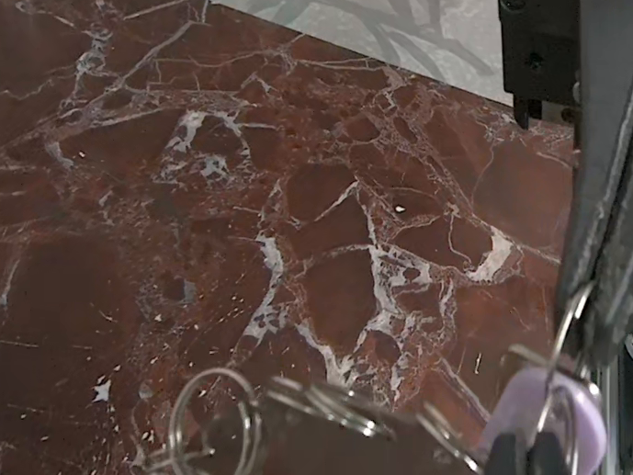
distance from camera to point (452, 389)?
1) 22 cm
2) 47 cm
2
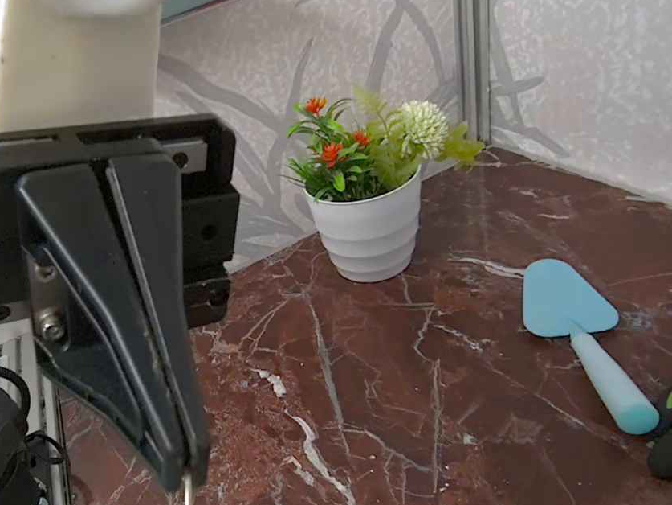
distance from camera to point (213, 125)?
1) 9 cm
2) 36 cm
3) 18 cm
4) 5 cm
3
